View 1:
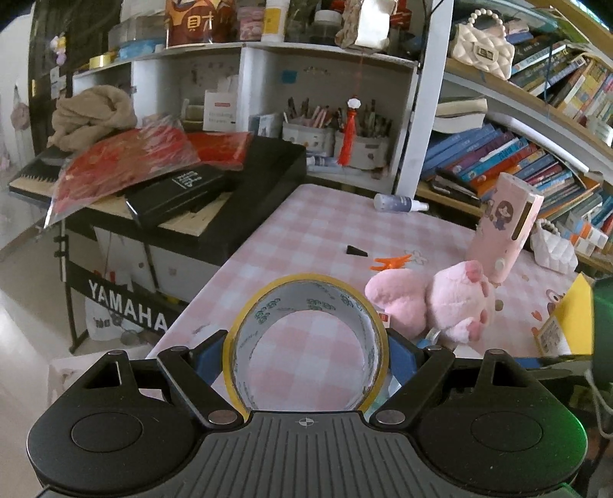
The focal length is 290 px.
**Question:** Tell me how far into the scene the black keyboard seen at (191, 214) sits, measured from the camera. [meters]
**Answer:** 0.415 m.

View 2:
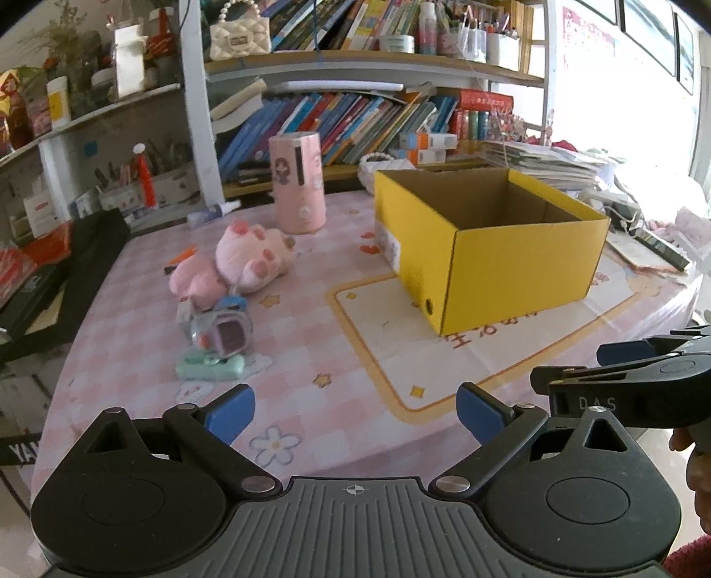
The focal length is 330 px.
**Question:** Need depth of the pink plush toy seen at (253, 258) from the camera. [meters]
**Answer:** 0.365 m.

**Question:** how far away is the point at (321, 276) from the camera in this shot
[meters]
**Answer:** 0.433 m.

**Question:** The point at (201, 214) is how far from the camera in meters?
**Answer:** 0.592 m.

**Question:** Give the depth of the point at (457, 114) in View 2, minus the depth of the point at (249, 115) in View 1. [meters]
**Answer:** 0.121 m.

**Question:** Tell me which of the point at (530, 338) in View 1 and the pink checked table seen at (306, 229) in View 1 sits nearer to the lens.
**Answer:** The point at (530, 338) in View 1.

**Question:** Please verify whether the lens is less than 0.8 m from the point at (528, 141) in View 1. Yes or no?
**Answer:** Yes.

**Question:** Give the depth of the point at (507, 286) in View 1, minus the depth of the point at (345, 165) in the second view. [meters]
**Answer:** -0.377 m.

